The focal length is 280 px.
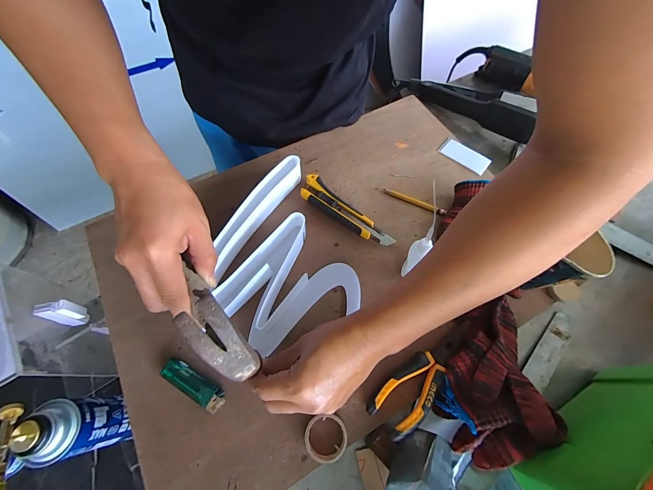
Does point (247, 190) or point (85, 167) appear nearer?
point (247, 190)

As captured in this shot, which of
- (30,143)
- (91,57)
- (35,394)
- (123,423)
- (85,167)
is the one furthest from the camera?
(85,167)

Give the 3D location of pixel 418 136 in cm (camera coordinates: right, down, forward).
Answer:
(16.2, -19.1, 49.7)

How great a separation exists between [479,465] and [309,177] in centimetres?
40.5

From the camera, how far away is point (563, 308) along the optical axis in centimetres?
38.7

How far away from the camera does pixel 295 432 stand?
311mm

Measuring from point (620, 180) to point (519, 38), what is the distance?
4.990 feet

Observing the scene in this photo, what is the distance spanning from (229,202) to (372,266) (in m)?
0.239

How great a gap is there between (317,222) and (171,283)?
0.225m

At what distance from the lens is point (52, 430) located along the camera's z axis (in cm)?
32.2

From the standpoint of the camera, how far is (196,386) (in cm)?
31.7

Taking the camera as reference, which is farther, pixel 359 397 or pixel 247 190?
pixel 247 190

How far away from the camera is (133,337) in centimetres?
34.6

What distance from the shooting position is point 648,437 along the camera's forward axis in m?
0.201

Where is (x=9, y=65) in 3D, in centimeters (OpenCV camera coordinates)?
(-115.8, -65.6, 102.9)

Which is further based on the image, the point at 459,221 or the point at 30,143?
the point at 30,143

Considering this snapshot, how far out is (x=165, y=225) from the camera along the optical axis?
243 mm

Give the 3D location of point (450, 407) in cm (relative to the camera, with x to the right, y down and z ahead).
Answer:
(13.0, 17.1, 29.6)

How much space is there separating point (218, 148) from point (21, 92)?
1071 millimetres

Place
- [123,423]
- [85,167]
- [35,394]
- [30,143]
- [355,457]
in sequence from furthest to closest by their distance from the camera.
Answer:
[85,167]
[30,143]
[35,394]
[123,423]
[355,457]

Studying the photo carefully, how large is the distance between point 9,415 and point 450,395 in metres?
0.474

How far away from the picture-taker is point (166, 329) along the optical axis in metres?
0.350

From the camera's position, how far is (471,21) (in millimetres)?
1261
